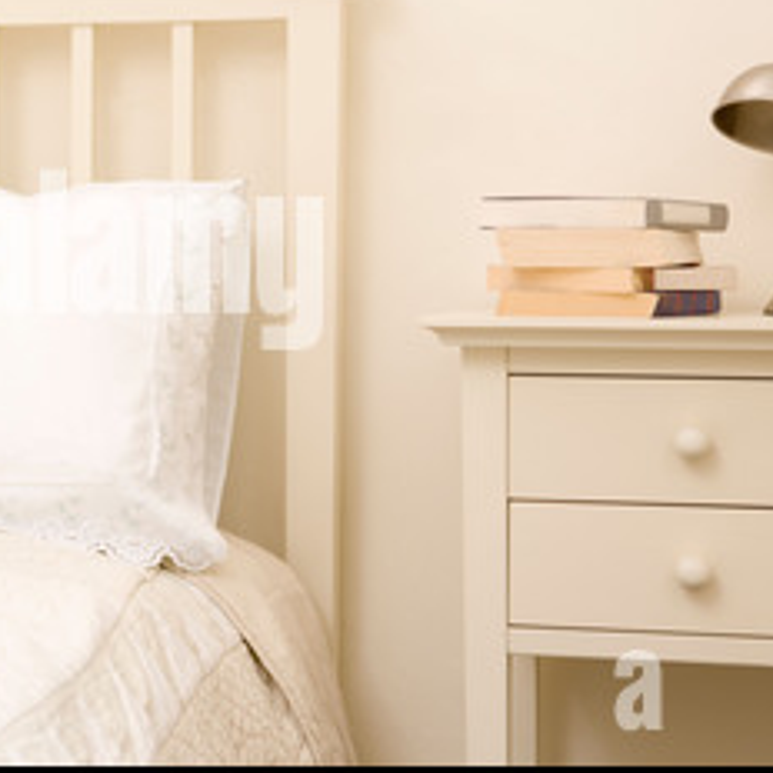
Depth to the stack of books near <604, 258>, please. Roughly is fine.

about 232cm

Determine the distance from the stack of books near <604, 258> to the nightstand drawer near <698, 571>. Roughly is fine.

about 31cm

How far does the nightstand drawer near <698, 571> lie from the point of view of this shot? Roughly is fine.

about 221cm

